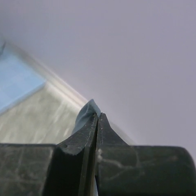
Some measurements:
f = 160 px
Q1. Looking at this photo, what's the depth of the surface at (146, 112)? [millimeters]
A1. 484 mm

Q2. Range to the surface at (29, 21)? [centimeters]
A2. 53.8 cm

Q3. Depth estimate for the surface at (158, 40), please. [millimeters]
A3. 332 mm

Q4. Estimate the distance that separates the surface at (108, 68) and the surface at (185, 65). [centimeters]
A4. 21.0 cm

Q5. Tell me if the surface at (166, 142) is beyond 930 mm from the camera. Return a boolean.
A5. false

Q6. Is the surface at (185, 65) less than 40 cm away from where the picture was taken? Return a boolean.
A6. true

